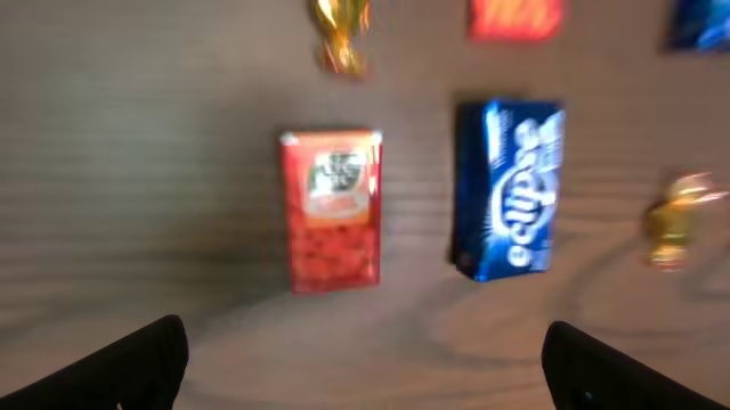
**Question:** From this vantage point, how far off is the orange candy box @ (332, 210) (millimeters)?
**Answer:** 151 mm

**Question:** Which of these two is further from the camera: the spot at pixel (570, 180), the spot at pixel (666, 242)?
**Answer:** The spot at pixel (666, 242)

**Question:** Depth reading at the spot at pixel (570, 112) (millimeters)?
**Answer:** 192 mm

